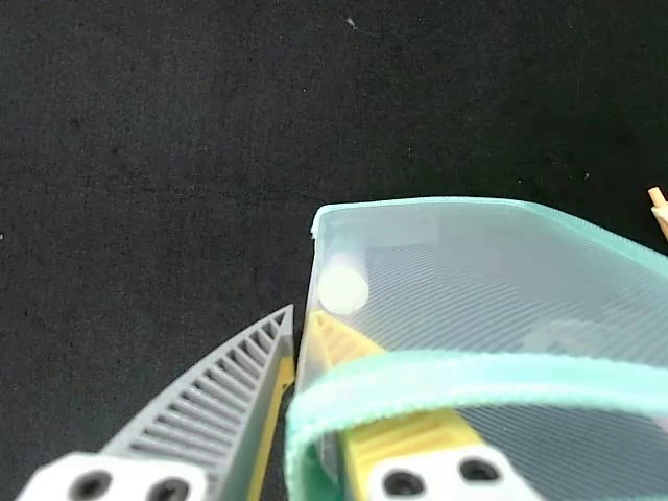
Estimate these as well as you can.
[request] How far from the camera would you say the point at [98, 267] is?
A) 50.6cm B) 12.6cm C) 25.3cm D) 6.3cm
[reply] C)
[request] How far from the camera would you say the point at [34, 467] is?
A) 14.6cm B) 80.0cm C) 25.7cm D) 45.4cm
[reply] C)
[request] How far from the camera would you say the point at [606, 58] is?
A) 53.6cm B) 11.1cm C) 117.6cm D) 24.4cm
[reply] D)
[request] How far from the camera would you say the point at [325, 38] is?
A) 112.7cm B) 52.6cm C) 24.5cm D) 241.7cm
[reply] C)
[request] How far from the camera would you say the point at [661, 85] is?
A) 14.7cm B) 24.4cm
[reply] B)
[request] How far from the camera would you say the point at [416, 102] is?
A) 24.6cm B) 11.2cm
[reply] A)
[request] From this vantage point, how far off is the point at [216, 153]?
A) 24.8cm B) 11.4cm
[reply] A)
